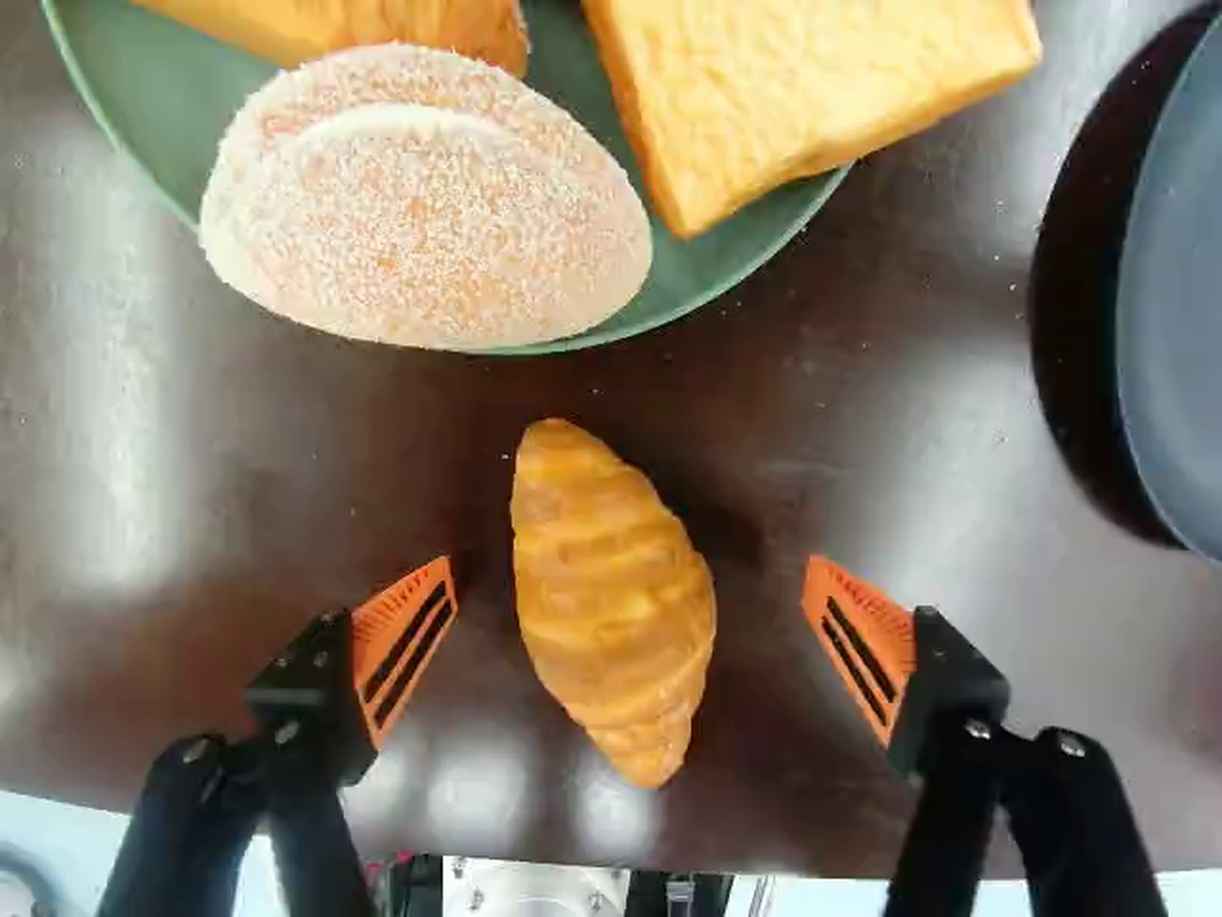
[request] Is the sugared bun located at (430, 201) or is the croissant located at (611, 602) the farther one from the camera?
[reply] the croissant
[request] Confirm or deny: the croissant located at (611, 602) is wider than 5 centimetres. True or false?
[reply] true
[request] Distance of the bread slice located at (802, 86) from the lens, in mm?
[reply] around 117 millimetres
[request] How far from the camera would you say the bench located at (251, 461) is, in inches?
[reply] around 6.4 inches
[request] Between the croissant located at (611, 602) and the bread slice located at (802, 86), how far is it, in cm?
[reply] around 15.2 centimetres
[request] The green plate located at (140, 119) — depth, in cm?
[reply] around 12.4 centimetres
